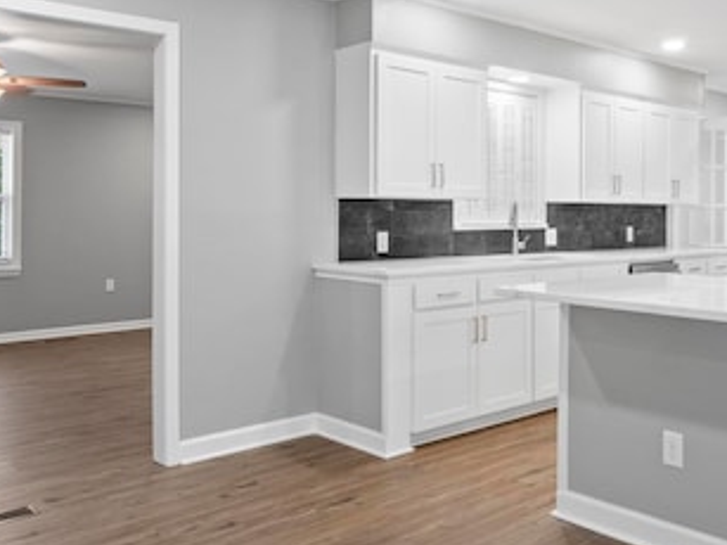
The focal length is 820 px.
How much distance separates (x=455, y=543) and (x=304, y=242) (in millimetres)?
2048

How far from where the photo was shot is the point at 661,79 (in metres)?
6.24

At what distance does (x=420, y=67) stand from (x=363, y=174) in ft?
2.34

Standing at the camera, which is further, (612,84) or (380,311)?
(612,84)

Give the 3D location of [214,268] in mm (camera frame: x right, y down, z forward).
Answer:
(-738, -18, 4289)

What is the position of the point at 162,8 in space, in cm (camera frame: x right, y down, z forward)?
(-94, -126, 407)

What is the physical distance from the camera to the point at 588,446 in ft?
10.5

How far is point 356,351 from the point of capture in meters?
4.43

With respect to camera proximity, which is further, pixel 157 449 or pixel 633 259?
pixel 633 259

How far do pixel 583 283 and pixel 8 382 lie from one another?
190 inches

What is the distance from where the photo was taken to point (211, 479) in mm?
3969

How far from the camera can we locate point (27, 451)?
15.2 ft

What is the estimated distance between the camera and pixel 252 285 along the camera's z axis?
4.42 m

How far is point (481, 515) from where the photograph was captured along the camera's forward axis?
3371 millimetres

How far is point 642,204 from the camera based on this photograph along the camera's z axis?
6605mm

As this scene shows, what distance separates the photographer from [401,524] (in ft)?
10.9

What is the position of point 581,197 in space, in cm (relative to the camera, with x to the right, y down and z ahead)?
(155, -53, 568)

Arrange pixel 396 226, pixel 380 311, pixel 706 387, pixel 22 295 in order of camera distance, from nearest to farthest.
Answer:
pixel 706 387 → pixel 380 311 → pixel 396 226 → pixel 22 295

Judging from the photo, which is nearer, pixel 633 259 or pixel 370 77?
pixel 370 77

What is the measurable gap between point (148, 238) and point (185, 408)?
5358 mm

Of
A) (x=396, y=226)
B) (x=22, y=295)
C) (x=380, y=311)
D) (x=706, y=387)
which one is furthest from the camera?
(x=22, y=295)

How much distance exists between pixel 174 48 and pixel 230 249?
102 cm

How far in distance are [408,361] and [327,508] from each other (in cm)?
101
